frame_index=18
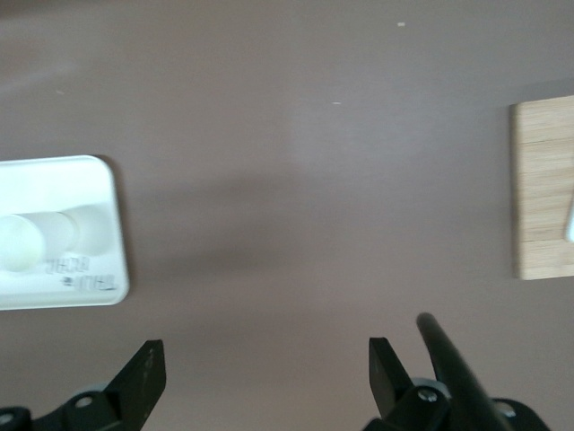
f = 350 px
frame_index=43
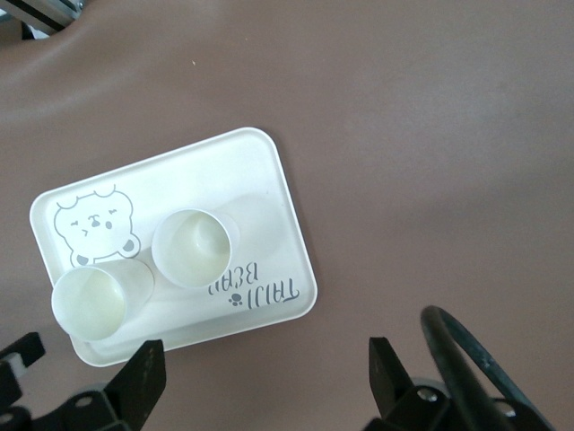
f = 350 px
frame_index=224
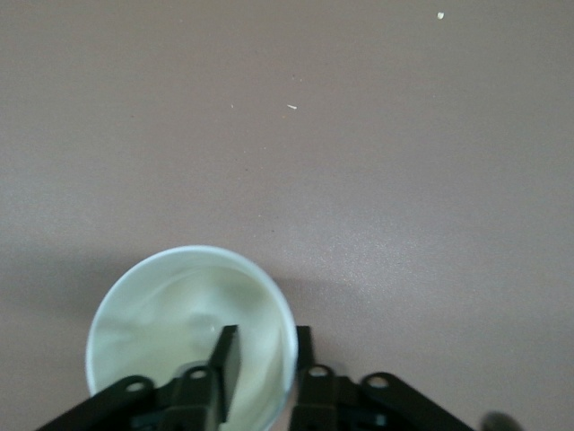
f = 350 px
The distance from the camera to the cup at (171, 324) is 0.178 m.
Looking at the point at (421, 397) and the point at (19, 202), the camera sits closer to the point at (421, 397).
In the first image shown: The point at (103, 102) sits 0.476 m from the camera.
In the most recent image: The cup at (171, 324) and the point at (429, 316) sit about 0.148 m from each other.
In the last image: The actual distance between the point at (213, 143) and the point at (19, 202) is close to 0.124 m.
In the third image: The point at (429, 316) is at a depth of 0.209 m.
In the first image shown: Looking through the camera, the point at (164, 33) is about 0.458 m away.
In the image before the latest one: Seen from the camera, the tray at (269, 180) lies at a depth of 0.391 m.
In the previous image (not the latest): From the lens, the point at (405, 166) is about 0.380 m away.
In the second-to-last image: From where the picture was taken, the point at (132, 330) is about 0.423 m away.
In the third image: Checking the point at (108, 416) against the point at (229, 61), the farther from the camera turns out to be the point at (229, 61).
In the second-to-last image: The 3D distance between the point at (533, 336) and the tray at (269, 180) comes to 0.343 m.
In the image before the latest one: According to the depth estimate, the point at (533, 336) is 0.385 m from the camera.
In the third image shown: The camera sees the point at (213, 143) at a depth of 0.222 m.
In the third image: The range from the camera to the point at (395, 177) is 0.222 m.
